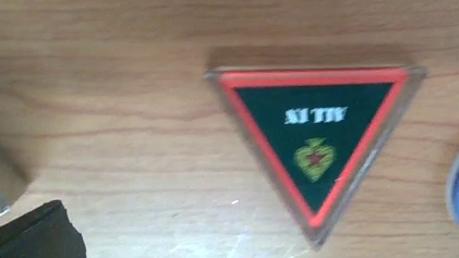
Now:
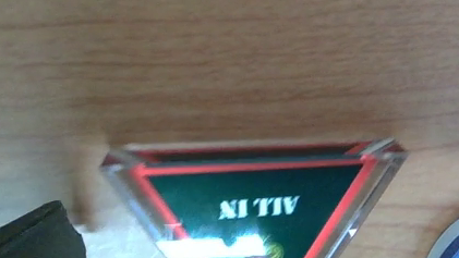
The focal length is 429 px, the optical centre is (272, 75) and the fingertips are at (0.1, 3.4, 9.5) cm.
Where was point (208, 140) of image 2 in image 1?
[278, 64]
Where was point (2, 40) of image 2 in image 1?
out of view
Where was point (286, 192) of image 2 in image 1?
[336, 103]
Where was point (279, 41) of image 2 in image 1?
out of view
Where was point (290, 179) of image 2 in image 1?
[339, 92]
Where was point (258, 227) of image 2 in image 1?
[315, 131]
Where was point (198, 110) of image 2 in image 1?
[271, 41]
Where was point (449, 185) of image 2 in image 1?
out of view
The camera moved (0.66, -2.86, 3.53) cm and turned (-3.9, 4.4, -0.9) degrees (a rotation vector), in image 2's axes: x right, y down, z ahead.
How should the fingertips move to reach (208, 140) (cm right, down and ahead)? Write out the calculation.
In image 1: (278, 64)
Lens distortion: small
Corrected for the turn = (278, 64) rotated by (3.9, -4.4, 0.9) degrees = (245, 34)
Shift in y = 34 - 140 = -106 px
Pixels from centre = 34 - 75 = -41 px
Depth = (focal length × move down - pixels from centre × move ahead) / shift = (429 × (-2.86) - (-41) × 3.53) / (-106) = (-1226.94 - (-144.73)) / (-106) = -1082.21 / (-106) = 10.2 cm
Right of the camera = (x - centre x) × depth / focal length = (208 - 272) × 10.2 / 429 = -1.5 cm
Down from the camera = (y - centre y) × depth / focal length = (140 - 75) × 10.2 / 429 = 1.5 cm
From the fingertips = (right, down, depth) - fingertips = (-1.5, 1.5, 10.2) - (0.1, 3.4, 9.5) = (-1.6, -1.9, 0.7) cm
Between the fingers? maybe
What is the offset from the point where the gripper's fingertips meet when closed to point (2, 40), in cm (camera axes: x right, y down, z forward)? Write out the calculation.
In image 1: out of view, so can't triangulate
Depth ≈ 9.0 cm
Right of the camera = (x - centre x) × depth / focal length = (2 - 272) × 9.0 / 429 = -5.7 cm
Down from the camera = (y - centre y) × depth / focal length = (40 - 75) × 9.0 / 429 = -0.7 cm
From the fingertips = (right, down, depth) - fingertips = (-5.7, -0.7, 9.0) - (0.1, 3.4, 9.5) = (-5.8, -4.1, -0.5) cm
Between the fingers? no
